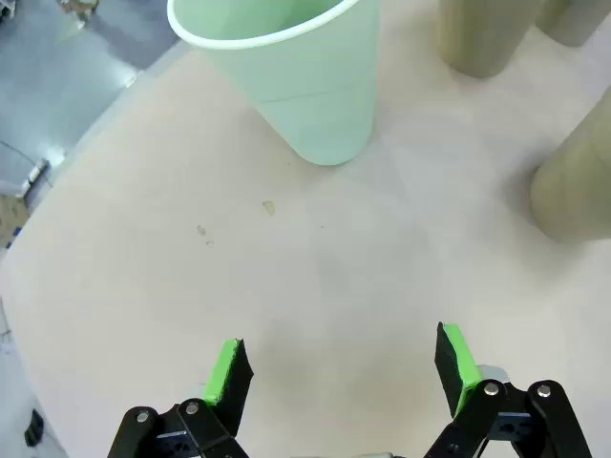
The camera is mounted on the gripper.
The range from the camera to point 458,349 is 4.3 inches.
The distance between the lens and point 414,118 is 9.7 inches.
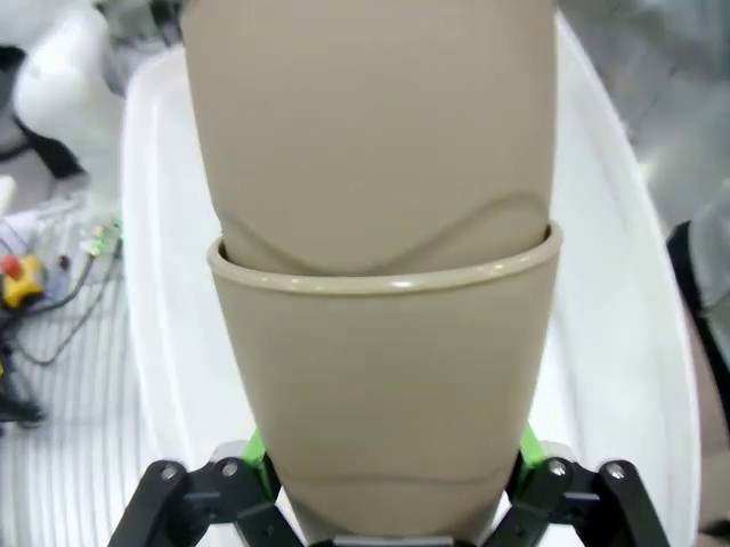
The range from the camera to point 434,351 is 2.6 inches.
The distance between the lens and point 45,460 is 18.7 inches.
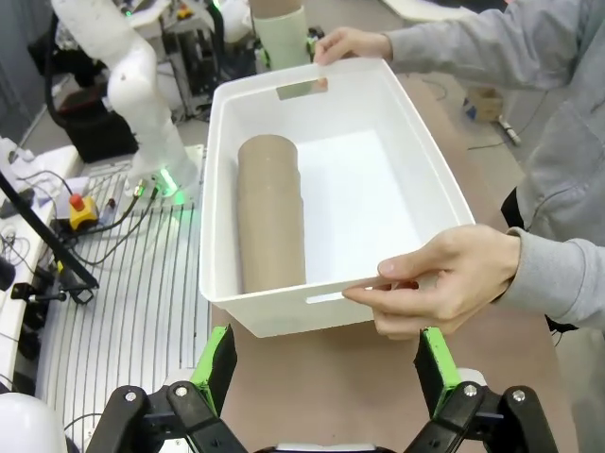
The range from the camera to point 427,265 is 9.7 inches.
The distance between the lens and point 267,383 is 19.4 inches.
